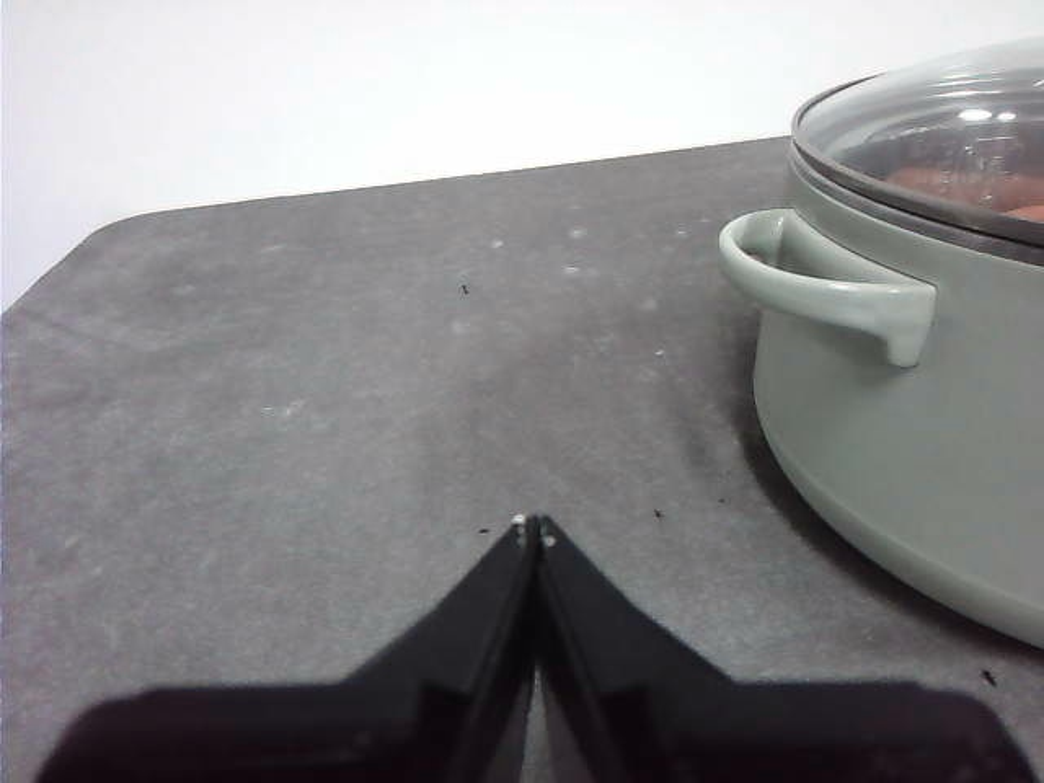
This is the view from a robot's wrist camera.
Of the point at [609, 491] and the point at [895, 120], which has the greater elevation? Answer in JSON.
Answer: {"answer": "point at [895, 120]"}
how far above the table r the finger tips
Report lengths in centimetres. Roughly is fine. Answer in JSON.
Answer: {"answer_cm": 12}
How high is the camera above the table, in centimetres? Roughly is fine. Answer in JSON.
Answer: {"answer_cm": 21}
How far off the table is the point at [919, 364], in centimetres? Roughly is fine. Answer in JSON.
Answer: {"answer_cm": 10}
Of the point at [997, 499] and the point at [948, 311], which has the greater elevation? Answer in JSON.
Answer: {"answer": "point at [948, 311]"}
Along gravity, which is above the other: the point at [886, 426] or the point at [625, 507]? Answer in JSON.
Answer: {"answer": "point at [886, 426]"}
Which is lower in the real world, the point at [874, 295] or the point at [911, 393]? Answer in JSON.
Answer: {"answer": "point at [911, 393]"}
